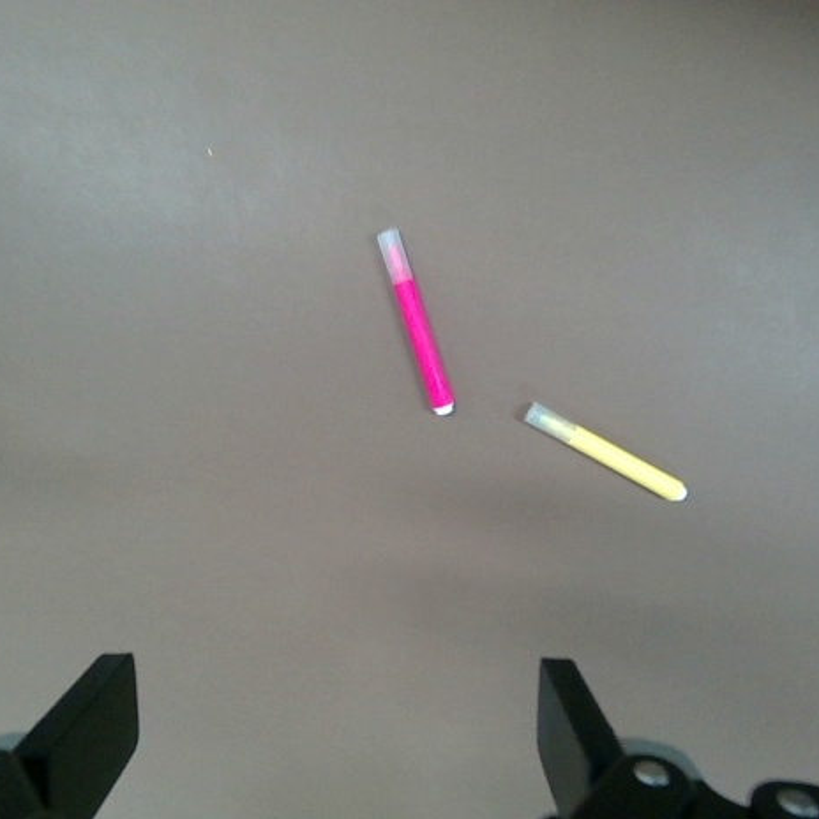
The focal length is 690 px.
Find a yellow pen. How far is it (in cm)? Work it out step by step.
Position in the image: (608, 454)
Endpoints: (526, 410), (686, 497)
Apparent span = √((686 − 526)² + (497 − 410)²) = 182 px
Actual span ≈ 13.8 cm
Depth = focal length × actual span ÷ apparent span = 690 × 13.8 ÷ 182 = 52.3 cm
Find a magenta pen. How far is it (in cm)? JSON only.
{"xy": [417, 323], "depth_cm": 47.5}
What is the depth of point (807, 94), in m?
0.46
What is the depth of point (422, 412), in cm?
49.7
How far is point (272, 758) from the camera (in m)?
0.54
